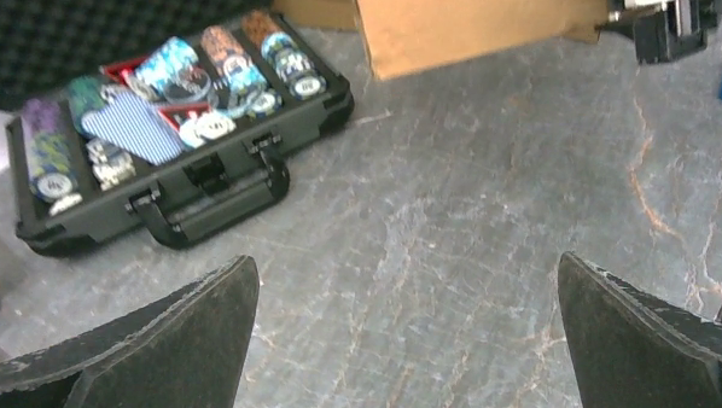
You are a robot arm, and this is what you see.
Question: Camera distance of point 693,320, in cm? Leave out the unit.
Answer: 9.1

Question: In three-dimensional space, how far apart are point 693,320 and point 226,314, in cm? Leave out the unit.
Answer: 10.0

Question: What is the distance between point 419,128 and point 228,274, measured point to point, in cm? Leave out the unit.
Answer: 45.6

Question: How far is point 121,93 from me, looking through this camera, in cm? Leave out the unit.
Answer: 57.4

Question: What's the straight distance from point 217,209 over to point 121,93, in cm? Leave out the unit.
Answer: 18.1

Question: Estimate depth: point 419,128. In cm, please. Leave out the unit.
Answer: 56.6

